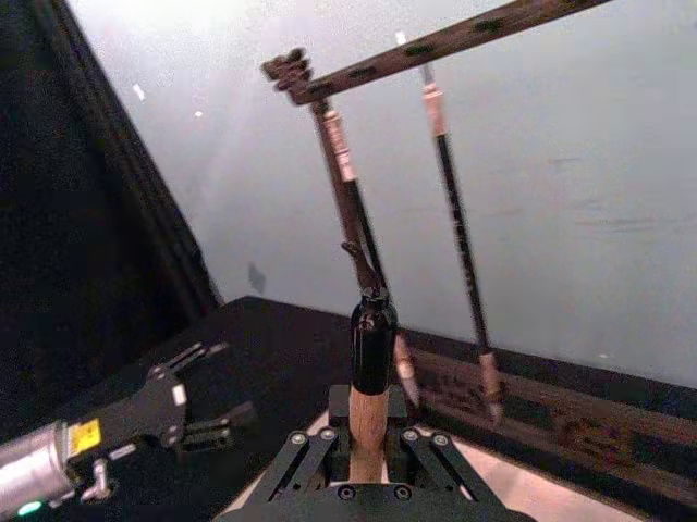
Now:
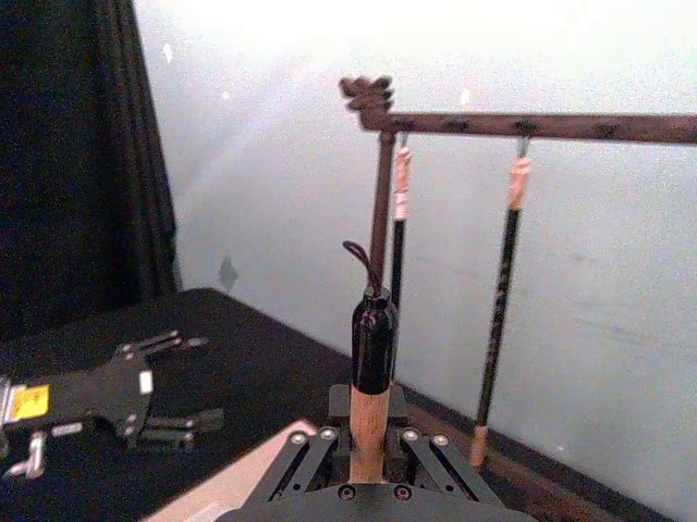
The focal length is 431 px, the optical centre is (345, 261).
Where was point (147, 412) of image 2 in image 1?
[185, 420]
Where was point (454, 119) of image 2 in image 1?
[359, 67]
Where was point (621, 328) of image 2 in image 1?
[621, 218]
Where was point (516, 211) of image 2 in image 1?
[443, 136]
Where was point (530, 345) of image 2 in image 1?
[540, 262]
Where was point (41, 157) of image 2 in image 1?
[63, 223]
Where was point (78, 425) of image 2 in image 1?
[131, 446]
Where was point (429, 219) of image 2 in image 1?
[408, 169]
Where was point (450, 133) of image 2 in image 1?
[365, 82]
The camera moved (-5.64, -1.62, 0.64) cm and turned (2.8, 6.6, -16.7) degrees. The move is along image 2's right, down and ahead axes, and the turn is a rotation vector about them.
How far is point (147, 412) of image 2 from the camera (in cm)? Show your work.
In image 1: (185, 420)
Lens distortion: small
With the camera's turn undone = (185, 420) rotated by (-2.8, -6.6, 16.7) degrees = (77, 389)
Parallax in x = 77 - 147 = -70 px
Pixels from centre = 77 - 345 = -268 px
Depth = (focal length * move right - pixels from centre * move ahead) / parallax = (431 * (-5.64) - (-268) * 0.64) / (-70) = (-2430.84 - (-171.52)) / (-70) = -2259.32 / (-70) = 32.3 cm
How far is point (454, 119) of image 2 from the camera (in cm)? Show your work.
In image 1: (359, 67)
Lens distortion: small
With the camera's turn undone = (359, 67) rotated by (-2.8, -6.6, 16.7) degrees = (361, 97)
Parallax in x = 361 - 454 = -93 px
Pixels from centre = 361 - 345 = 16 px
Depth = (focal length * move right - pixels from centre * move ahead) / parallax = (431 * (-5.64) - 16 * 0.64) / (-93) = (-2430.84 - 10.24) / (-93) = -2441.08 / (-93) = 26.2 cm
